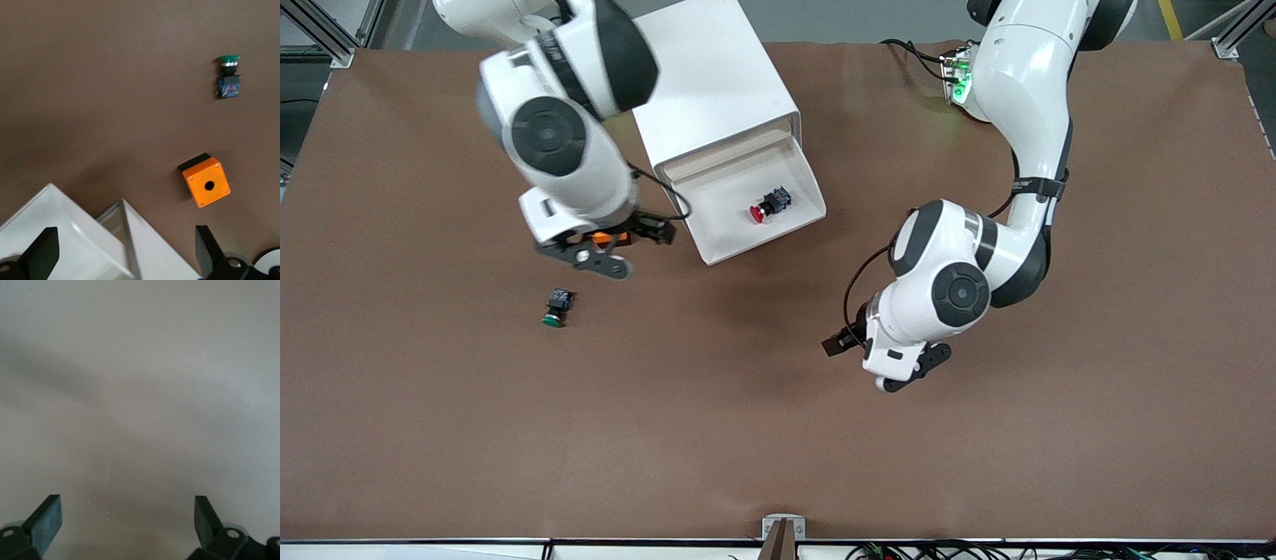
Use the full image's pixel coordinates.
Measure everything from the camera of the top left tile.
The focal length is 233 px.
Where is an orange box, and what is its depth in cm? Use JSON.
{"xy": [205, 180], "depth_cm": 45.7}
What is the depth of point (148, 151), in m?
0.49
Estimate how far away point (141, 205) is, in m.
0.52
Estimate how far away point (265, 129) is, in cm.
51.6
